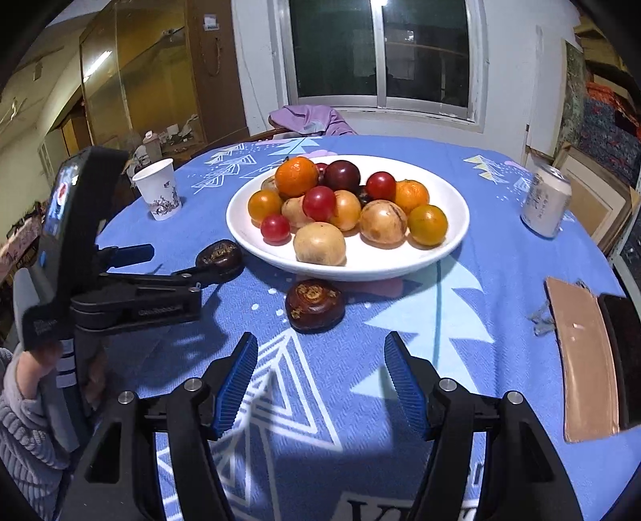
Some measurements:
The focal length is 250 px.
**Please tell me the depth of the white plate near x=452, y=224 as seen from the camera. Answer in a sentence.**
That's 0.215 metres.

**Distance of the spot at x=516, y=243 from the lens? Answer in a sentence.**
It's 0.226 metres away.

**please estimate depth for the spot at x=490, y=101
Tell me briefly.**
Depth: 0.839 metres.

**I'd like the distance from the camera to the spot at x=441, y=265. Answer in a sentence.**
I'd say 0.210 metres.

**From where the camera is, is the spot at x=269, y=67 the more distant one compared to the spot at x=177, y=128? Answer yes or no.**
no

